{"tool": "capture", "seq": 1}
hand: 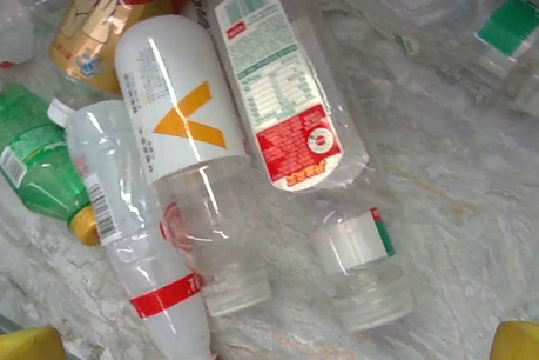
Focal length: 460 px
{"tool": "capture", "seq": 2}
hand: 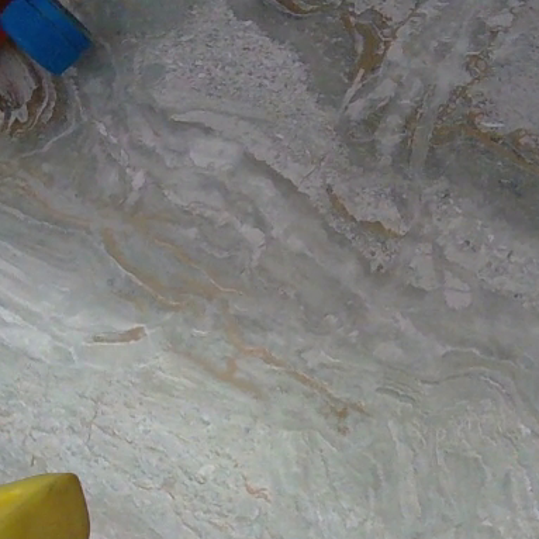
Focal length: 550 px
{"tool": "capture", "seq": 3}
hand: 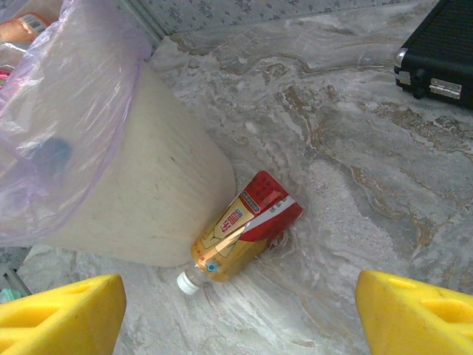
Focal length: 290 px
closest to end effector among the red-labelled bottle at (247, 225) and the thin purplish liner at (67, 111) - The thin purplish liner.
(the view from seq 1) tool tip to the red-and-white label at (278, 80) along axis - 172 millimetres.
